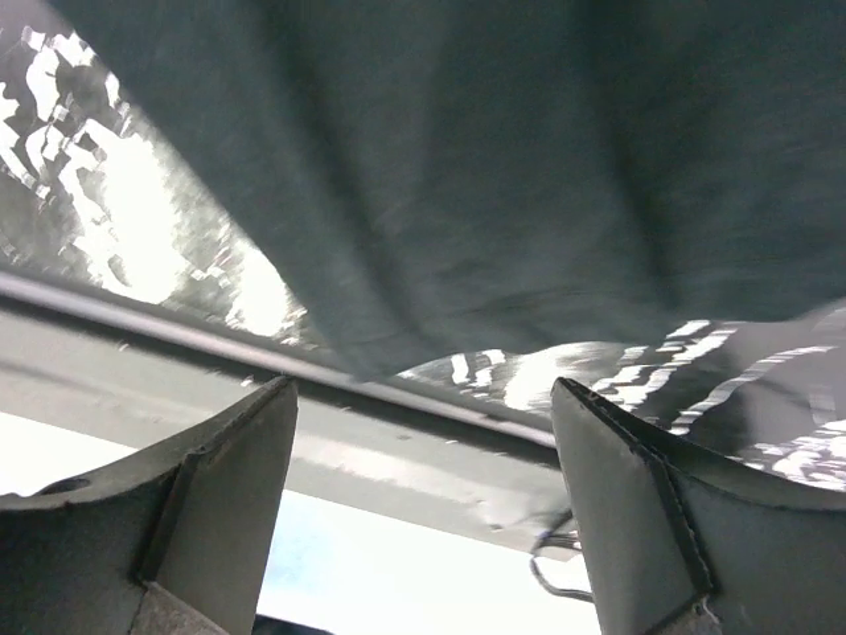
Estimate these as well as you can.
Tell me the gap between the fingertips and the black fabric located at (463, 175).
around 6.6 cm
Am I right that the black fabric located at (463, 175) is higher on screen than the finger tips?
yes
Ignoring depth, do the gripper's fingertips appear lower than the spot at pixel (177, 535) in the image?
no
